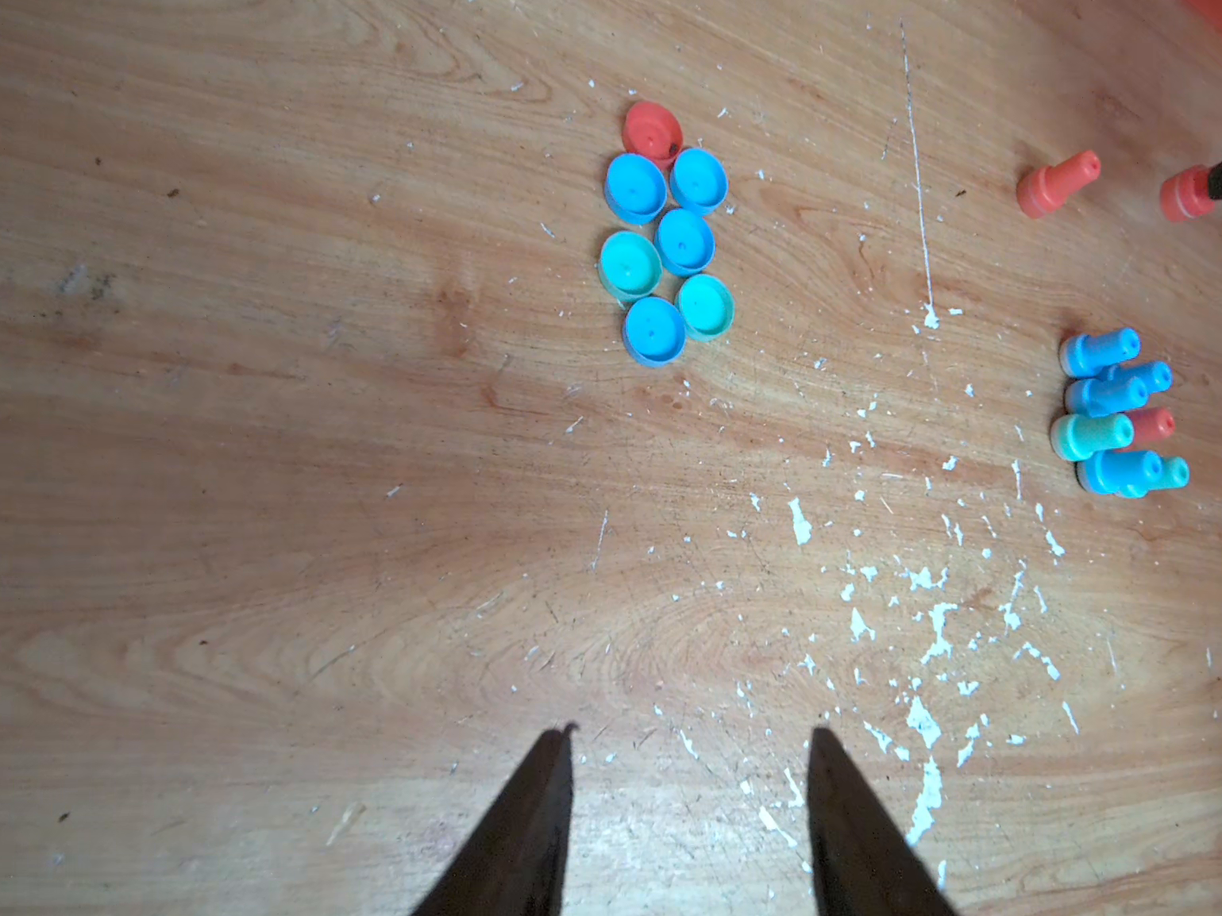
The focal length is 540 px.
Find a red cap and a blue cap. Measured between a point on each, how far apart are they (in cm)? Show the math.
Red cap: at (651, 128), depth ≈ 23.9 cm
Blue cap: at (651, 327), depth ≈ 22.6 cm
Offset across the image ≈ 8.6 cm
Depth offset = 23.9 - 22.6 = 1.3 cm
Total distance = sqrt(offset across the image^2 + depth offset^2) = sqrt(8.6^2 + 1.3^2) = 8.7 cm
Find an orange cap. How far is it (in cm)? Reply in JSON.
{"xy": [1048, 185], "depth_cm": 32.7}
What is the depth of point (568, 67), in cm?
23.1
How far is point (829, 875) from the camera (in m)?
0.08
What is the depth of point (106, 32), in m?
0.17
